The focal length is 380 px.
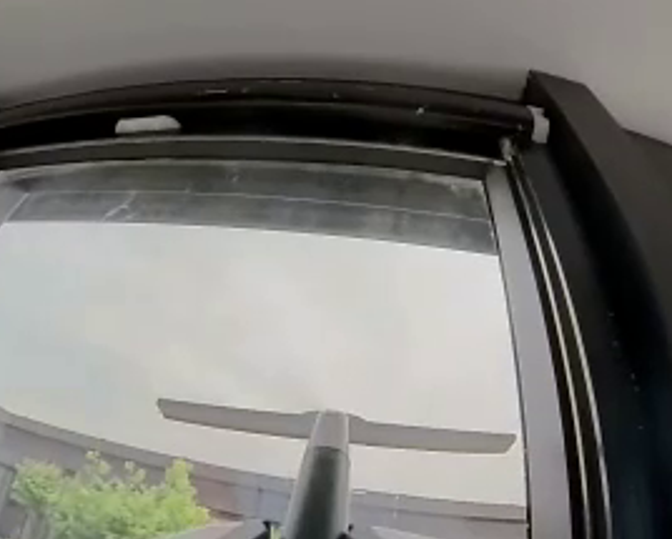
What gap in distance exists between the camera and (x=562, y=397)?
0.211 meters

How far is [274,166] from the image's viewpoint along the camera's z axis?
48.2cm

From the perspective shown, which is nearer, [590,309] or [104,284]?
[590,309]

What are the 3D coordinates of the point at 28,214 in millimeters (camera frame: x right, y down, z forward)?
(-445, -97, 465)

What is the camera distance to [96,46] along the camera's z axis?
1.537 feet

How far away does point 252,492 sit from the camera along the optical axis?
0.227 m

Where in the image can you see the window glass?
(252, 309)

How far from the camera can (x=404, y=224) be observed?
41.4cm

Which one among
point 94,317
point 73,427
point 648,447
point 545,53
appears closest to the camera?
point 648,447

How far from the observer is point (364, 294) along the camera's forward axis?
0.357 meters

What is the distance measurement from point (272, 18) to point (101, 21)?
0.800 feet

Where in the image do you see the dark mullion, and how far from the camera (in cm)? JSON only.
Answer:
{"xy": [628, 382], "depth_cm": 18.5}

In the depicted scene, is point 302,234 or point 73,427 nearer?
point 73,427

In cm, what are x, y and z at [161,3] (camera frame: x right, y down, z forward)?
(-21.7, -35.3, 42.8)

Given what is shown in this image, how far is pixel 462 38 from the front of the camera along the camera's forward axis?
1.416ft

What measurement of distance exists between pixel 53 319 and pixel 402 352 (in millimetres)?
369

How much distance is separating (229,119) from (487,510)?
0.430 meters

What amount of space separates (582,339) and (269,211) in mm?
337

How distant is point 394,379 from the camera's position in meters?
0.298
